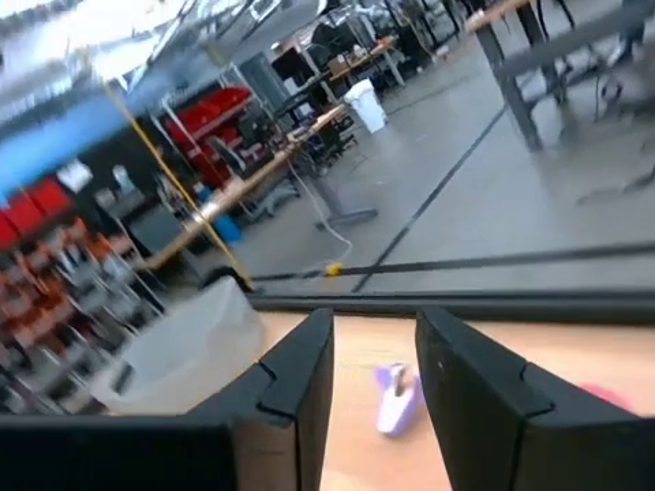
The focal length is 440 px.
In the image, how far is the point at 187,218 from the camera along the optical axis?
2567 mm

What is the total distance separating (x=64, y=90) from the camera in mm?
3802

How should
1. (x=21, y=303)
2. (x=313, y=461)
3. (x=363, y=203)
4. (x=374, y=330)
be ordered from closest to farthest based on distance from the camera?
(x=313, y=461), (x=374, y=330), (x=21, y=303), (x=363, y=203)

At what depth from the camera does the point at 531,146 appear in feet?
8.911

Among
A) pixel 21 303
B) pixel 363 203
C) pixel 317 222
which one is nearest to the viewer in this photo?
pixel 21 303

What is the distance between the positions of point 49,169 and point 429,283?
3.354m

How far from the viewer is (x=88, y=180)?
383.5 cm

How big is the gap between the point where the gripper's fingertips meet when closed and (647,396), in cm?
22.8

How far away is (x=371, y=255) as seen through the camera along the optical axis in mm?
2764

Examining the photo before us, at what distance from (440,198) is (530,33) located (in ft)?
4.150

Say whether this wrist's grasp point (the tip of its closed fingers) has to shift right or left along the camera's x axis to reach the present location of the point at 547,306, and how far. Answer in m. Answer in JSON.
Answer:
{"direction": "right", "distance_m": 0.156}

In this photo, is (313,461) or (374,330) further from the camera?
(374,330)

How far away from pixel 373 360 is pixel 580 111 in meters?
2.902

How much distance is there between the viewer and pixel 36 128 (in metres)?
3.688

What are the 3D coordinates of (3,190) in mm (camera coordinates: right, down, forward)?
(-2620, -446, 3554)

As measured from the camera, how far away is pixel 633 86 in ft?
8.299

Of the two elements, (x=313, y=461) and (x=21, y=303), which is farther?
(x=21, y=303)

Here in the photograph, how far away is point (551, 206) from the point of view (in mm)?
2061

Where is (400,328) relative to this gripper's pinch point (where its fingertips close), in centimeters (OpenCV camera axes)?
(6.1, 6.3, 32.7)

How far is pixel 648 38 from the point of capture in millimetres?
2352

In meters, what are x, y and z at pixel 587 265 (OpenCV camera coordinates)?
(0.969, 0.074, 1.624)

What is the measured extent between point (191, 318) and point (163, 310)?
78.87 inches

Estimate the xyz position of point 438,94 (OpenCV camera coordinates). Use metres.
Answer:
(1.310, -1.771, 5.177)

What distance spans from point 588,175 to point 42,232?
2648mm

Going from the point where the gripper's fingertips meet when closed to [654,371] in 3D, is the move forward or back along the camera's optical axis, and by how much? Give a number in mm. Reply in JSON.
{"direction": "forward", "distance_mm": 145}

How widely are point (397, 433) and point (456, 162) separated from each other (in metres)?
3.090

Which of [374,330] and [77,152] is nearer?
[374,330]
